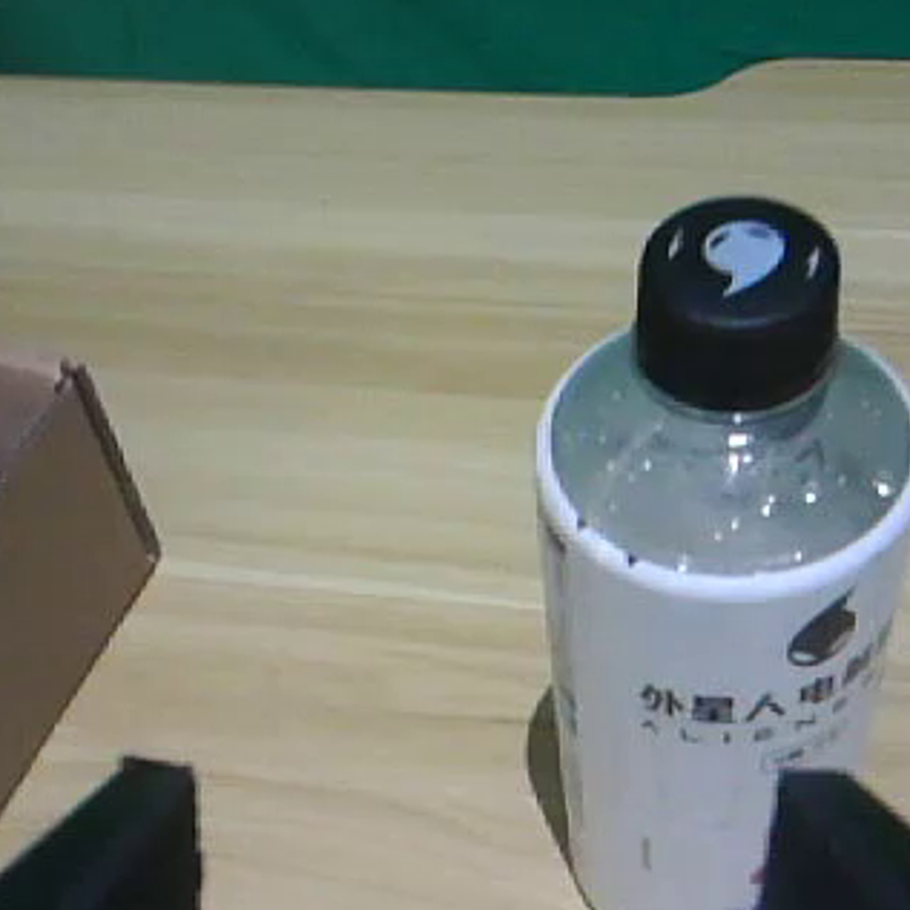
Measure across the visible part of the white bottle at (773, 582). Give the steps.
Physical size: about 5.8 cm
Edge pixels: (546, 582), (899, 582)
Size in the image = 899 - 546 = 353 px
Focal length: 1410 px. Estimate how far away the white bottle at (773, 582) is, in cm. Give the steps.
Depth = focal length * physical size / size in the image = 1410 * 5.8 / 353 = 23.2 cm
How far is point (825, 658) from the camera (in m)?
0.235
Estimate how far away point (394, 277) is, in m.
0.496
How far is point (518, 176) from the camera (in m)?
0.525
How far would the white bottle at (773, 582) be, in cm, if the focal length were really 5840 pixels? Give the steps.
Depth = focal length * physical size / size in the image = 5840 * 5.8 / 353 = 96.0 cm
